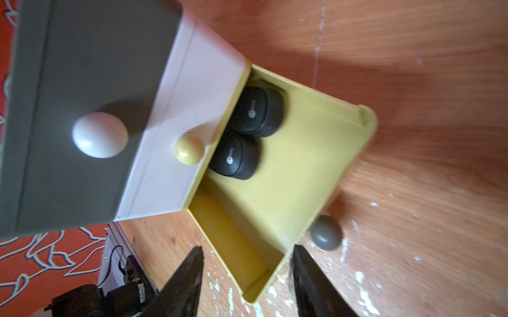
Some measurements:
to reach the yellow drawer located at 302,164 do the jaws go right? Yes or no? yes
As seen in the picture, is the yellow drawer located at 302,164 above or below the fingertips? above
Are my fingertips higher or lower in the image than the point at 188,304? higher
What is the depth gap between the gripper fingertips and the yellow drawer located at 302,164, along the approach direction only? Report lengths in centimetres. approx. 11.9 cm
